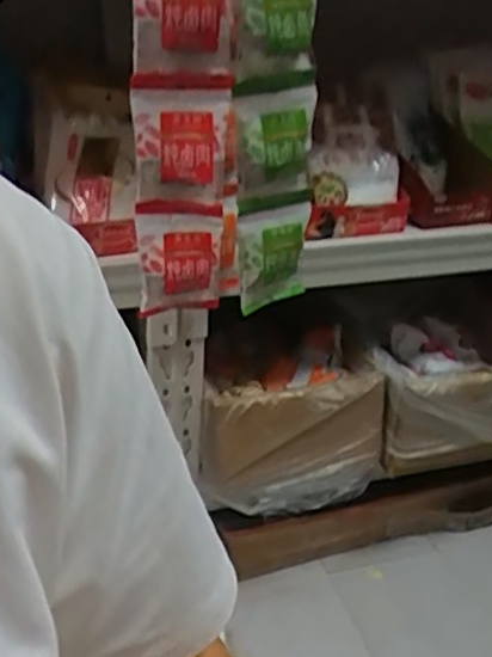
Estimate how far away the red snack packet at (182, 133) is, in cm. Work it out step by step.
Endpoints: (184, 73), (185, 209)
True size ≈ 13.1 cm
Size in the image = √((185 − 184)² + (209 − 73)²) = 136 px
Focal length ≈ 710 px
Depth = focal length × true size ÷ size in the image = 710 × 13.1 ÷ 136 = 68.4 cm
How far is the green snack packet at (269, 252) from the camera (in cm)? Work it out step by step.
Endpoints: (309, 201), (243, 316)
True size ≈ 14.7 cm
Size in the image = √((309 − 243)² + (316 − 201)²) = 133 px
Depth = focal length × true size ÷ size in the image = 710 × 14.7 ÷ 133 = 78.5 cm
